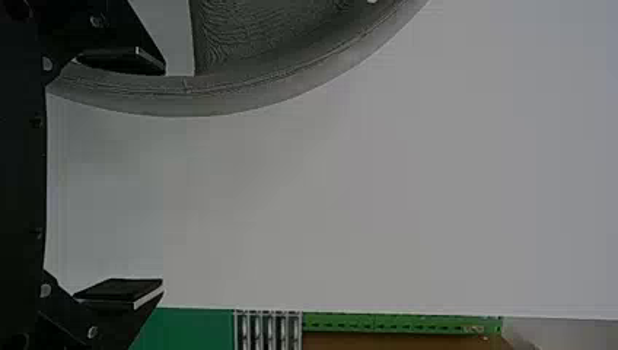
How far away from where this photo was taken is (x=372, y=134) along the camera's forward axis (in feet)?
0.727

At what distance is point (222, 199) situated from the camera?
22.9 centimetres

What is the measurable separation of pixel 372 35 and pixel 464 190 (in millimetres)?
150

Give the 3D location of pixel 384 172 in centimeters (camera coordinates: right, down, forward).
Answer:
(5.2, -0.4, 22.5)

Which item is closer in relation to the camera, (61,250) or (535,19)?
(535,19)

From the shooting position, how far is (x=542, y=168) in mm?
223

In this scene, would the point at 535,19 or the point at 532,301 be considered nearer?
the point at 535,19

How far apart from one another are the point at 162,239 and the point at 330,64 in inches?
7.33

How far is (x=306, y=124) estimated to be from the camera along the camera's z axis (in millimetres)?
221

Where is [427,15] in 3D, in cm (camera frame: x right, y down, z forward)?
(7.9, -11.0, 21.0)

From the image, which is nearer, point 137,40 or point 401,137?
point 137,40

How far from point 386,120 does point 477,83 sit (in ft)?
0.219

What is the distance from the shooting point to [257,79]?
117mm

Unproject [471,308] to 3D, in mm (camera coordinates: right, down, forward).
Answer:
(124, 100, 240)

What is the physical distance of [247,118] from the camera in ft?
0.726

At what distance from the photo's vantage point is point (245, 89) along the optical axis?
0.387 feet

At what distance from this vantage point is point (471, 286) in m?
0.237

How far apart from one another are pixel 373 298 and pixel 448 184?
0.333 ft

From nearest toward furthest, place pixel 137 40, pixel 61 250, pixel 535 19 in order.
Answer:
pixel 137 40
pixel 535 19
pixel 61 250

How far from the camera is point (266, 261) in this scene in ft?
0.773

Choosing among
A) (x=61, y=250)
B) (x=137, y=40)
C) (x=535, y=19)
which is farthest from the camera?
(x=61, y=250)

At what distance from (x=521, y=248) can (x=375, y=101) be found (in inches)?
6.08

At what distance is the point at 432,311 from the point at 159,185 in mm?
226
